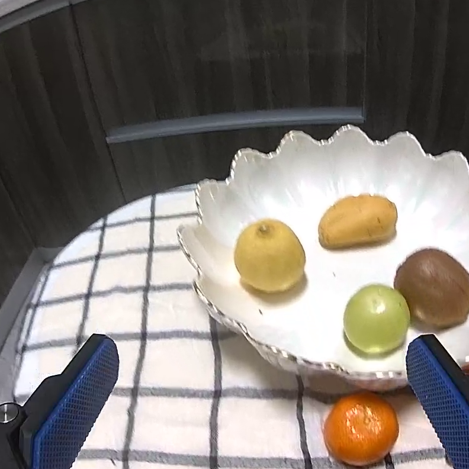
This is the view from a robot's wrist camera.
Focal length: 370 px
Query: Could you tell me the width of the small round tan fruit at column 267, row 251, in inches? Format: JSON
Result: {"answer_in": 2.1}
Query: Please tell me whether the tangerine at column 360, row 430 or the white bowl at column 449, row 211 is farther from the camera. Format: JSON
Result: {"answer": "white bowl"}
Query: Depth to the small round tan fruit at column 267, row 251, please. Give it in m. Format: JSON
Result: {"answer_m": 0.262}
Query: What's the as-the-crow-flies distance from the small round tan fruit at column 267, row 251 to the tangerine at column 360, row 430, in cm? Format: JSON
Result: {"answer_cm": 13.8}
